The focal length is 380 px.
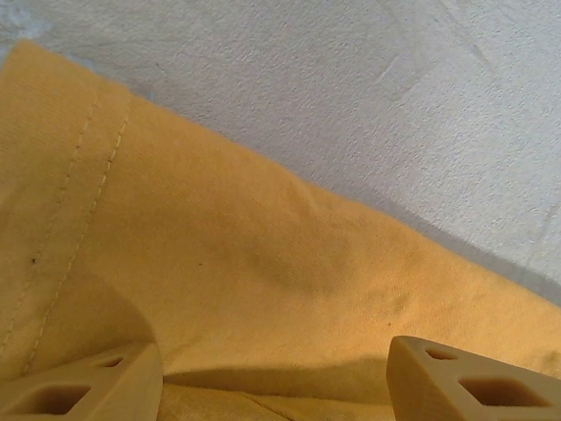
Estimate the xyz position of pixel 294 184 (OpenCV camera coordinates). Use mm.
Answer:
(4, -7, 102)

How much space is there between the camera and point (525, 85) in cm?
13.2

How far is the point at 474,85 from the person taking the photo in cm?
12.4

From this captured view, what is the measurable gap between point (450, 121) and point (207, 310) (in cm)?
9.5

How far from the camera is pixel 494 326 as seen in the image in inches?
5.45

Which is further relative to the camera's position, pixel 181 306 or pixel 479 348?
pixel 479 348

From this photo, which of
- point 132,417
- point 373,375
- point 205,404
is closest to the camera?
point 132,417

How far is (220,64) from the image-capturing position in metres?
0.095

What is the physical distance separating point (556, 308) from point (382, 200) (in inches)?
3.64

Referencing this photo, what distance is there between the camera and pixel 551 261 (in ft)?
0.507

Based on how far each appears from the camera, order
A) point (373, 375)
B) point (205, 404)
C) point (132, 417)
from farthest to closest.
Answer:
point (373, 375)
point (205, 404)
point (132, 417)

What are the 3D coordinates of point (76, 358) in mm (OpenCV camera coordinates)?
(-48, 35, 86)

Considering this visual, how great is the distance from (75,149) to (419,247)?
0.326ft

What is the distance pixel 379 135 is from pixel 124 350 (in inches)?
3.52

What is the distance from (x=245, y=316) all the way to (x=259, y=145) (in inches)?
1.80

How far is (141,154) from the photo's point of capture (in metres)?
0.083

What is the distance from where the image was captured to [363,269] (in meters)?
0.113

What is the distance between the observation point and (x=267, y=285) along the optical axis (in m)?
0.102

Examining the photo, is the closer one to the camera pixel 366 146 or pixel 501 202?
pixel 366 146

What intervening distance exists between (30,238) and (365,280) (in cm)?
8.7

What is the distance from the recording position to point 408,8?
0.111m

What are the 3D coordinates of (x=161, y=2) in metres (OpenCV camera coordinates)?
(-0.028, -0.048, 0.087)
